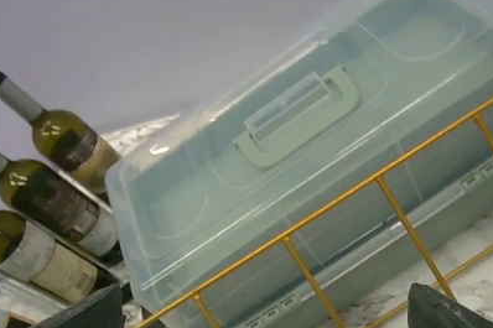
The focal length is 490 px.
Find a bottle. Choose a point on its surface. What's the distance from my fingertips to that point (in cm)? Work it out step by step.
Where the fingertips would meet: pixel (263, 297), depth: about 14.9 cm
Bottle: pixel (65, 140), depth: about 64.7 cm
Ahead = object depth - fingertip depth = 64.7 - 14.9 = 49.8 cm
Right of the fingertips: about -28.6 cm
Down from the fingertips: about -14.5 cm
Straight-line distance = sqrt(ahead^2 + right^2 + down^2) = sqrt(49.8^2 + (-28.6)^2 + (-14.5)^2) = 59.2 cm
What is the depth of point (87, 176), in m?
0.688
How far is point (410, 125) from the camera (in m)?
0.384
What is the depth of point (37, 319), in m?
0.580
